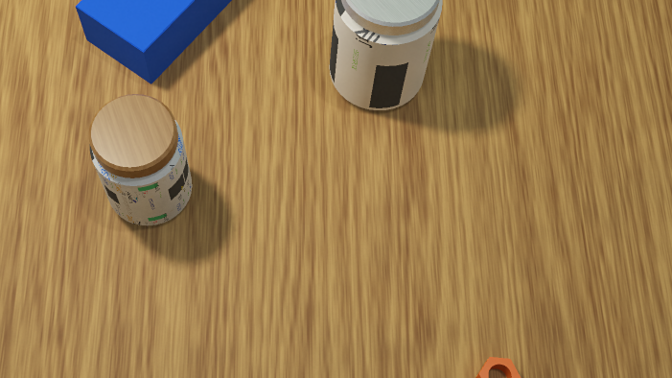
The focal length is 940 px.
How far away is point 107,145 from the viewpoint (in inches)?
24.54

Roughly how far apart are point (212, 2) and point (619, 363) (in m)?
0.421

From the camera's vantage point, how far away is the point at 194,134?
73.9 cm

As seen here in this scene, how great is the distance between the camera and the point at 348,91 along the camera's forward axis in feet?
2.426

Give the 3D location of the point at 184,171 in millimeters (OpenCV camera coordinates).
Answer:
(-108, -13, 670)

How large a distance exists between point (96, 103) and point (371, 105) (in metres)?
0.219

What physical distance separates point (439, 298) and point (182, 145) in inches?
8.60

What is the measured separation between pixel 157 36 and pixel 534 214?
0.320 meters

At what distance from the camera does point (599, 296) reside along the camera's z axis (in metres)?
0.701

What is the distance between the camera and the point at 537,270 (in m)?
0.707

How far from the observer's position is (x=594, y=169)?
2.443 feet

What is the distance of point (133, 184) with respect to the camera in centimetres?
63.4

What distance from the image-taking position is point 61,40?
2.519 feet

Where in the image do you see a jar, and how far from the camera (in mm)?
(384, 26), 648 mm

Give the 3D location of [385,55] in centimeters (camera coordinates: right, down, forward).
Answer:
(3.6, -9.6, 67.5)

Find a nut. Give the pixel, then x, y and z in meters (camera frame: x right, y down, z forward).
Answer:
(504, 367), at (0.119, 0.126, 0.666)
